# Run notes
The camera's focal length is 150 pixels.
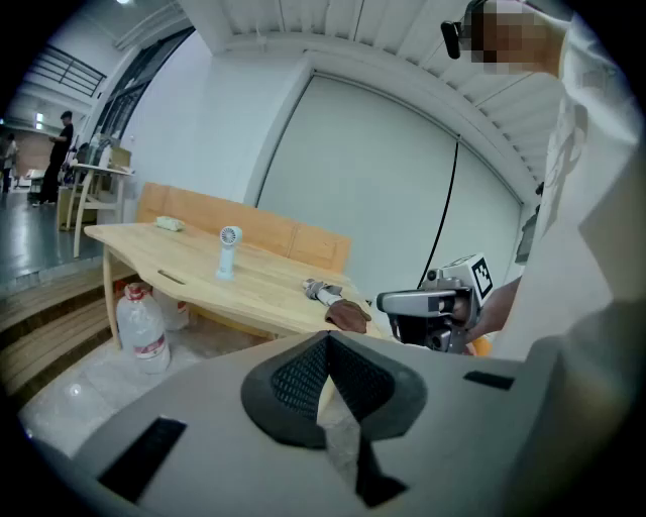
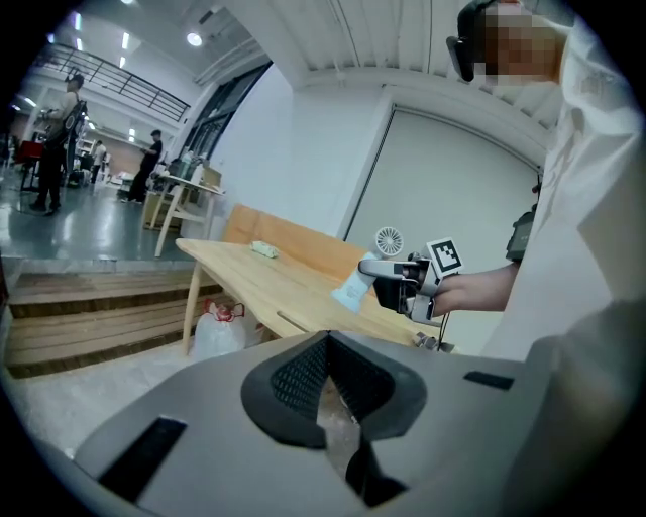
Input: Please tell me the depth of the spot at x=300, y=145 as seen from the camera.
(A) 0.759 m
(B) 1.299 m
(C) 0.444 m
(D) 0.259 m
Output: B
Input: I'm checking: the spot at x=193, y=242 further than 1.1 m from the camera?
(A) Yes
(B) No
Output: B
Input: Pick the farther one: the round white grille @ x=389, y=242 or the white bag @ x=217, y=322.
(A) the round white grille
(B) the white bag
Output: B
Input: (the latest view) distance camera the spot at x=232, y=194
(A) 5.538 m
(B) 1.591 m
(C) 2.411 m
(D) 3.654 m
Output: B
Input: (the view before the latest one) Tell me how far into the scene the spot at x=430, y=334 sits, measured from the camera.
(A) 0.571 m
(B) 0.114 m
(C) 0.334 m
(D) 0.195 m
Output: D
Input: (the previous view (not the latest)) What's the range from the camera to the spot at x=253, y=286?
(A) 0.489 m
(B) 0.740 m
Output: A
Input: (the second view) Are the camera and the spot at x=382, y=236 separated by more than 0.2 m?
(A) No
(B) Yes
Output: B
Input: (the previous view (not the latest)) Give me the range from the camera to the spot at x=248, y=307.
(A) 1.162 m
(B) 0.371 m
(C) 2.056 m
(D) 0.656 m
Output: B
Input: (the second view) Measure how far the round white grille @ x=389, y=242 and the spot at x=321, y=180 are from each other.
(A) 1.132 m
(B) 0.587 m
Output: A
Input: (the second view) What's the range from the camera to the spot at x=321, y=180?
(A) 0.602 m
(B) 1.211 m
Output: B
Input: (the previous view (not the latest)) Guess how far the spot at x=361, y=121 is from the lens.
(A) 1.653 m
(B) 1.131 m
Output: B
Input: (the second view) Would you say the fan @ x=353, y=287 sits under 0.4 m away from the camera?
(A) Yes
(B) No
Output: A
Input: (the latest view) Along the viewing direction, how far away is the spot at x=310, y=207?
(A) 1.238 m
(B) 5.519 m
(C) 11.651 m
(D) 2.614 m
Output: A
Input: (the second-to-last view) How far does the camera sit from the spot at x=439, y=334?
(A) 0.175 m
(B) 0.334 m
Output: A
